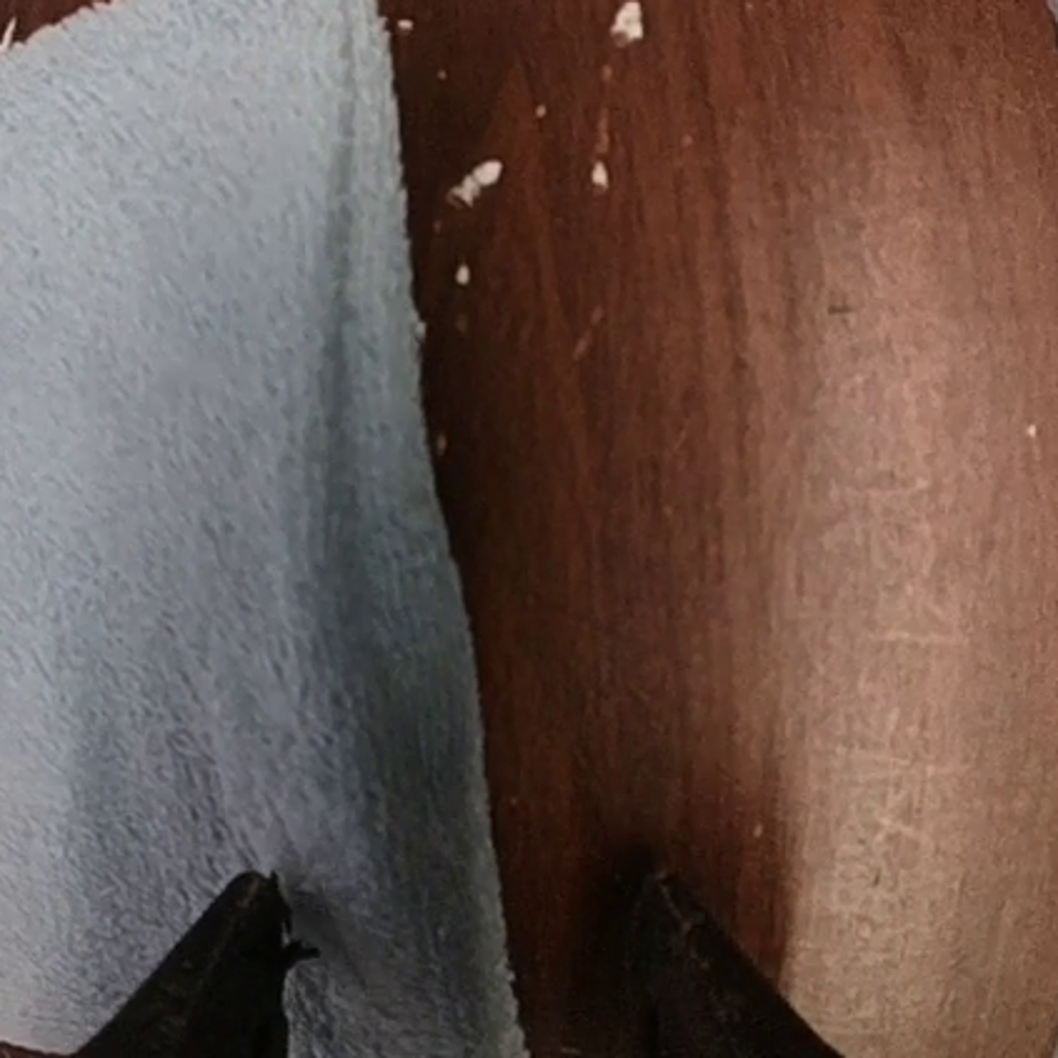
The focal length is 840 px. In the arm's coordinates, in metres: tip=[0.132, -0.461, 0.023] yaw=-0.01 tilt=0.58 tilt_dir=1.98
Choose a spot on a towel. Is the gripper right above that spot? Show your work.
Towel: pixel (43, 606)
Spot straight below the gripper: (474, 890)
Error right in the picture ≈ -0.064 m
Error up in the picture ≈ 0.036 m
Picture right, in the arm's axes = (cos(yaw), sin(yaw)) = (cos(-0.01), sin(-0.01)) = (1.000, -0.010)
Picture up, in the arm's axes = (-sin(yaw), cos(yaw)) = (0.010, 1.000)
Move = error right * picture right + error up * picture up = -0.064 * (1.000, -0.010) + 0.036 * (0.010, 1.000) = (-0.064, 0.037) m
Goal = tip + move = (0.132, -0.461) + (-0.064, 0.037) = (0.068, -0.424) m
Distance to move = sqrt((-0.064)^2 + 0.037^2) = 0.074 m
Lined up (within 0.02 m)? 0.074 >= 0.02, so no
